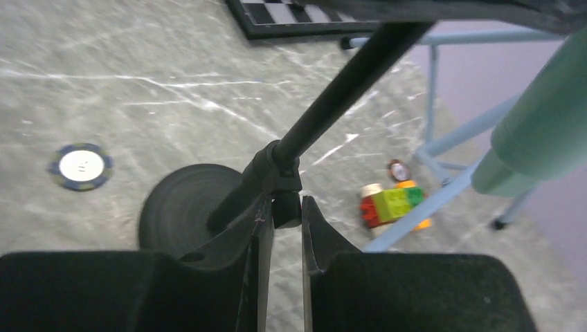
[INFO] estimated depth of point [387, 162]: 17 inches
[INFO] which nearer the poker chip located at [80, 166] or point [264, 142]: the poker chip located at [80, 166]
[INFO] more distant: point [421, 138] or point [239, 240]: point [421, 138]
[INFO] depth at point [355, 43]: 18 inches
